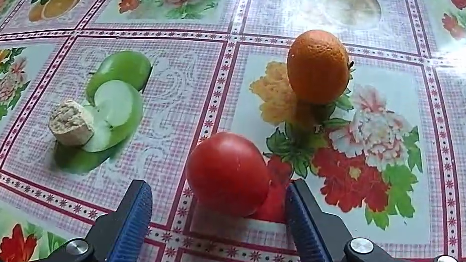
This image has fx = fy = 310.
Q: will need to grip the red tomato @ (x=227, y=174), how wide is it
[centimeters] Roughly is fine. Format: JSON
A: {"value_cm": 3}
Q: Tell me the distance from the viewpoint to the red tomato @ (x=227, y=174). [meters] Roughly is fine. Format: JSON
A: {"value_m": 0.11}
